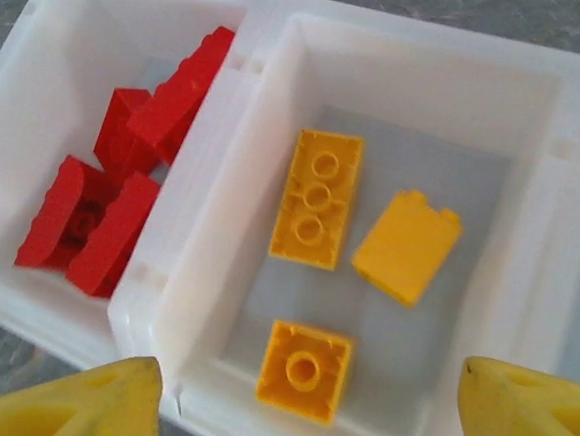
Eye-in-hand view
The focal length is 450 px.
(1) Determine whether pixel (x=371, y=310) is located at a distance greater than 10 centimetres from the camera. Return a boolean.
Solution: true
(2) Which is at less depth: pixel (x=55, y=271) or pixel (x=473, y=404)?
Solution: pixel (x=473, y=404)
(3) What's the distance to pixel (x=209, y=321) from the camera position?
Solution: 20.0 centimetres
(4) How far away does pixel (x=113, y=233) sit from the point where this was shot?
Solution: 22.5 centimetres
